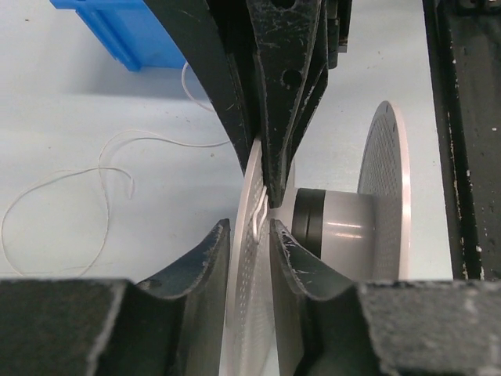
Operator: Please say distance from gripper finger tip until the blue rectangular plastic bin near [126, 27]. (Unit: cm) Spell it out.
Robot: Thirty centimetres
